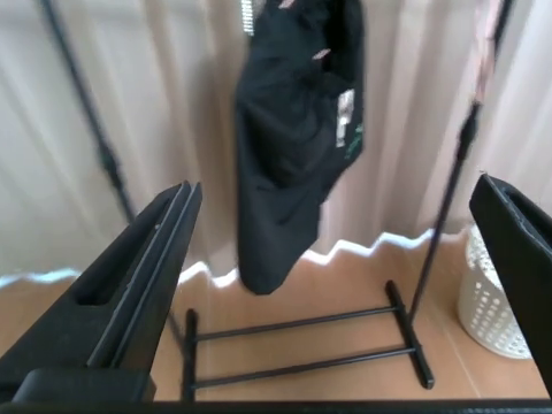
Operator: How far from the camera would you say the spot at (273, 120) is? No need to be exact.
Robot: Close to 57 centimeters.
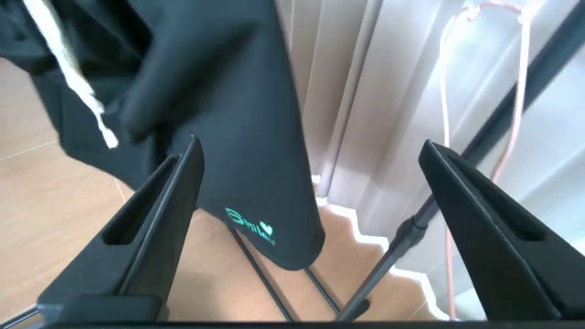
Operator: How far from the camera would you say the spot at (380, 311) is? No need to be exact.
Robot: Close to 114 centimeters.
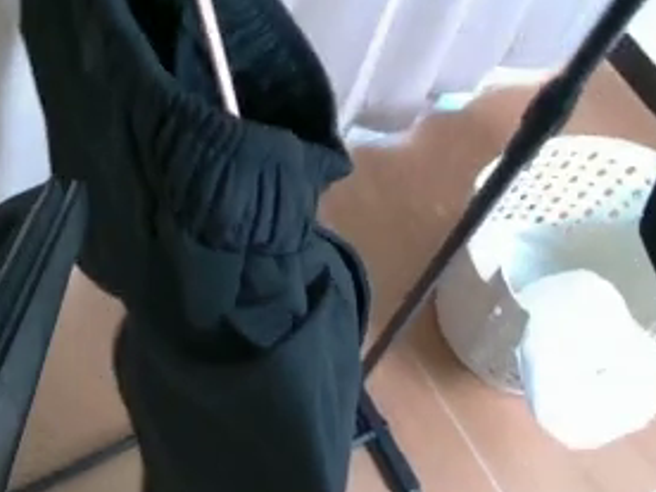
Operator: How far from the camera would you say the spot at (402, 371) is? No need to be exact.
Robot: Close to 142 centimeters.
